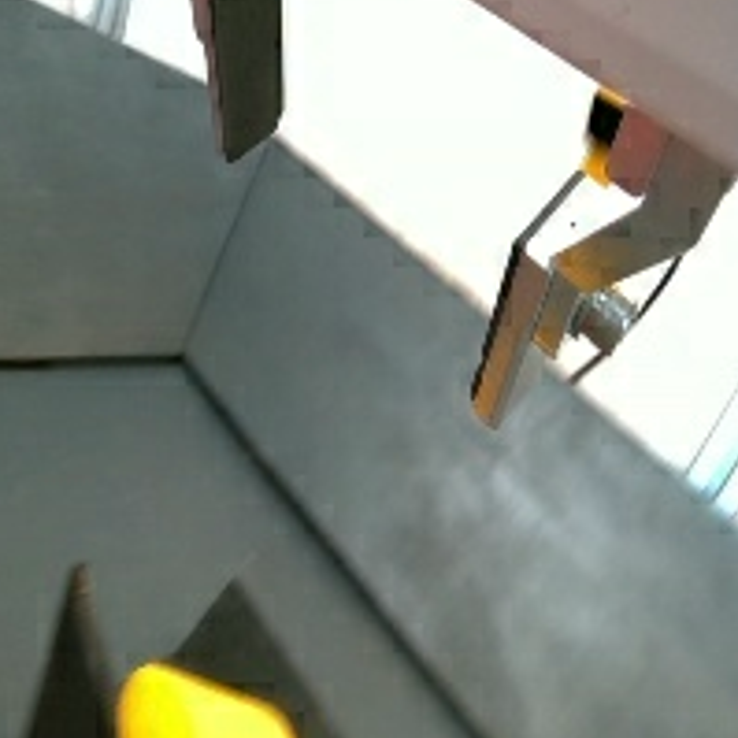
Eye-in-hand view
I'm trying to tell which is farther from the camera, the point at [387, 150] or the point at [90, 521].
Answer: The point at [387, 150].
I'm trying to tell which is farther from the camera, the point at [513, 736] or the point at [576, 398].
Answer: The point at [576, 398].
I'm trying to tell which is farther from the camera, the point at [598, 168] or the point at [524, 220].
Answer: The point at [524, 220].
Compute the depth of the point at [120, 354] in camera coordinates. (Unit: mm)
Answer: Roughly 447 mm.
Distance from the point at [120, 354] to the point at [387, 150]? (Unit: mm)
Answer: Roughly 338 mm.
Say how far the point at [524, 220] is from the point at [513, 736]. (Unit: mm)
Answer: Roughly 359 mm.
